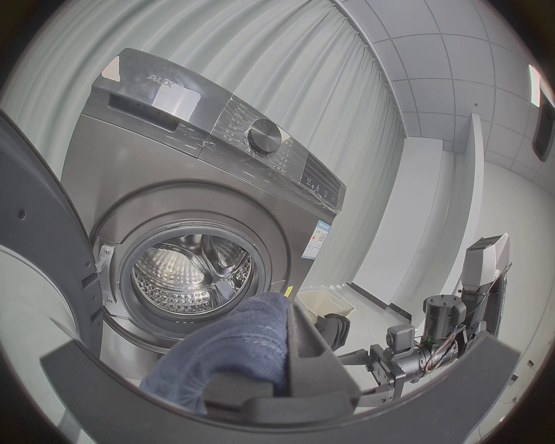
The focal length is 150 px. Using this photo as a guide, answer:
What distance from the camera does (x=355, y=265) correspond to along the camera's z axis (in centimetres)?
207.7

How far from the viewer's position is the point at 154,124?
149 millimetres

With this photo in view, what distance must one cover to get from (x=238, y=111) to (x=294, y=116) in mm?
812

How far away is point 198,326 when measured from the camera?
329mm

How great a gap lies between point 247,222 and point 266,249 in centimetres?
8.1

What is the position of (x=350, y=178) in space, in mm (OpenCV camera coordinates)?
(701, -418, 1313)

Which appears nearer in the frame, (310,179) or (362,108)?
(310,179)

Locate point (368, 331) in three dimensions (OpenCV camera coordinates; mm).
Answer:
(902, 1069, 1126)

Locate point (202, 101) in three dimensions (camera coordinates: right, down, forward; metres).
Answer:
(-0.108, -0.178, 0.170)

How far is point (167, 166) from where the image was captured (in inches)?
7.14

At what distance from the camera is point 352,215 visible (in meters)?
1.539

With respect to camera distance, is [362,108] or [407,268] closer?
[362,108]

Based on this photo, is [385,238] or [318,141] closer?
[318,141]

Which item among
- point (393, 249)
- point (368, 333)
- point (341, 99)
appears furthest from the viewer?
point (393, 249)

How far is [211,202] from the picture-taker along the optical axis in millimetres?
241

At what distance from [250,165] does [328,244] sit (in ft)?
4.559

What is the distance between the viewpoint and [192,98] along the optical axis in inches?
6.33

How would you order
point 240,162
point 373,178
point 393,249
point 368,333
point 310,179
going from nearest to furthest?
point 240,162 → point 310,179 → point 368,333 → point 373,178 → point 393,249

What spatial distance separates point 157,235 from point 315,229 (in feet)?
1.148

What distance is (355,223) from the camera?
64.34 inches

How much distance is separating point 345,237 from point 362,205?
0.426m

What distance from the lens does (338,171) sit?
1.191 m

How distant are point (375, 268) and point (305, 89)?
2.376 m
